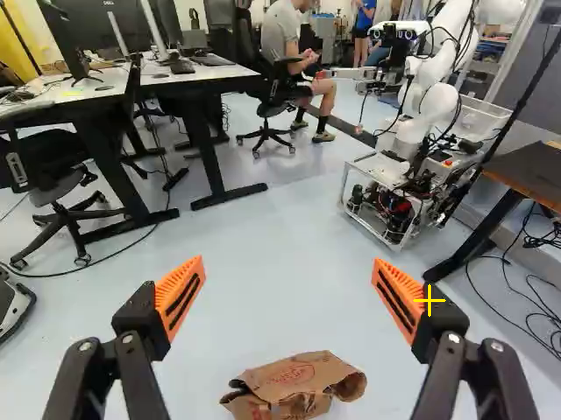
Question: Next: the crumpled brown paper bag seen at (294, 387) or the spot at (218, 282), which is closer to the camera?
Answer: The crumpled brown paper bag seen at (294, 387).

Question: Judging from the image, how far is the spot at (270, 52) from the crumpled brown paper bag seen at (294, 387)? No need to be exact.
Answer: 203 centimetres.

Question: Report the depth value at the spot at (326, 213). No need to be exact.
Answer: 149 centimetres.

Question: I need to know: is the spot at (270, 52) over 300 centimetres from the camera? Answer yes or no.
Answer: No.

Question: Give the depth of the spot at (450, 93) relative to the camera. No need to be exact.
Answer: 81 centimetres.

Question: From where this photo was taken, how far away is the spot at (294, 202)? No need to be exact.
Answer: 158 centimetres.

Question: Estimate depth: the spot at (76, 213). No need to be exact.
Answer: 124 centimetres.

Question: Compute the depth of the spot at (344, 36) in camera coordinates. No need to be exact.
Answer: 563 centimetres.

